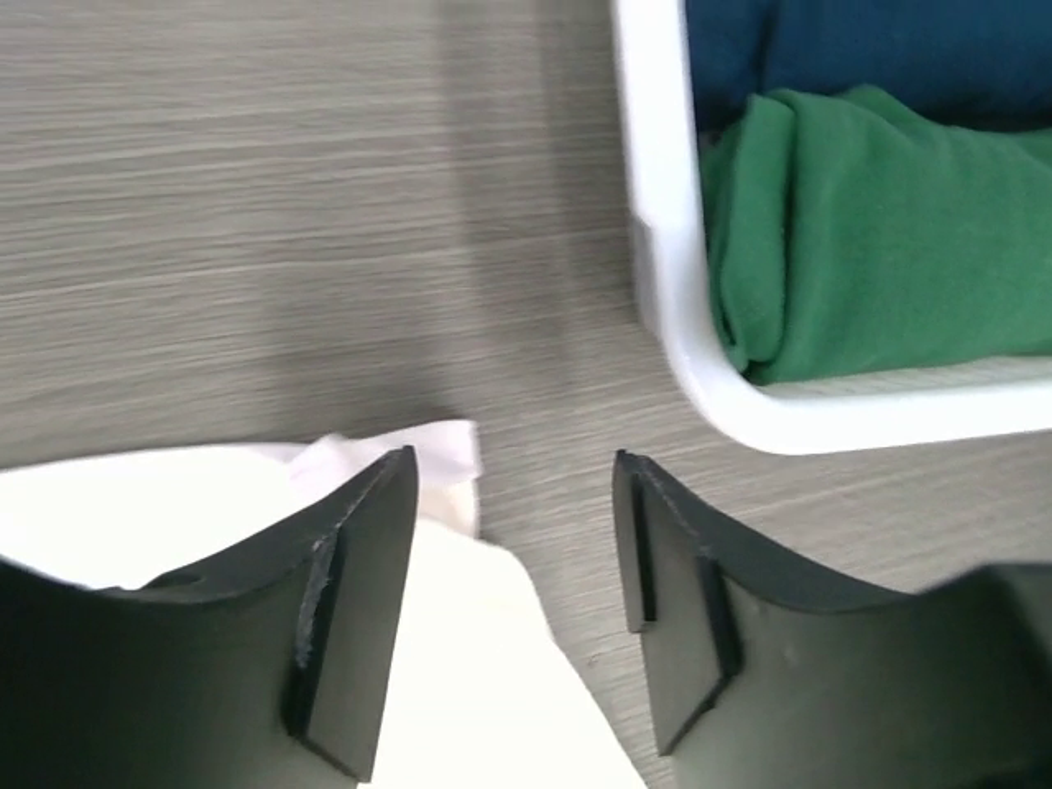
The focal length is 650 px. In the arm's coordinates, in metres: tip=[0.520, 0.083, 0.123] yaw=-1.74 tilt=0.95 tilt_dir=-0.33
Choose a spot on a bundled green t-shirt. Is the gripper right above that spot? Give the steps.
Bundled green t-shirt: pixel (881, 237)
Spot straight below the gripper: (464, 455)
Gap right in the image ≈ 0.098 m
Gap up in the image ≈ 0.062 m
Image right, in the arm's axes = (cos(yaw), sin(yaw)) = (cos(-1.74), sin(-1.74)) = (-0.168, -0.986)
Image up, in the arm's axes = (-sin(yaw), cos(yaw)) = (0.986, -0.168)
Move = gap right · image right + gap up · image up = 0.098 · (-0.168, -0.986) + 0.062 · (0.986, -0.168) = (0.045, -0.107) m
Target = tip + move = (0.520, 0.083) + (0.045, -0.107) = (0.565, -0.024) m
Length of the move = √(0.045² + (-0.107)²) = 0.116 m
Lined up (within 0.02 m)? 0.116 ≥ 0.02, so no
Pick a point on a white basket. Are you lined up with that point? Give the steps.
White basket: pixel (995, 395)
Spot straight below the gripper: (464, 455)
Gap right in the image ≈ 0.139 m
Gap up in the image ≈ 0.021 m
Image right, in the arm's axes = (cos(yaw), sin(yaw)) = (cos(-1.74), sin(-1.74)) = (-0.168, -0.986)
Image up, in the arm's axes = (-sin(yaw), cos(yaw)) = (0.986, -0.168)
Move = gap right · image right + gap up · image up = 0.139 · (-0.168, -0.986) + 0.021 · (0.986, -0.168) = (-0.003, -0.141) m
Target = tip + move = (0.520, 0.083) + (-0.003, -0.141) = (0.517, -0.058) m
Length of the move = √((-0.003)² + (-0.141)²) = 0.141 m
Lined up (within 0.02 m)? 0.141 ≥ 0.02, so no
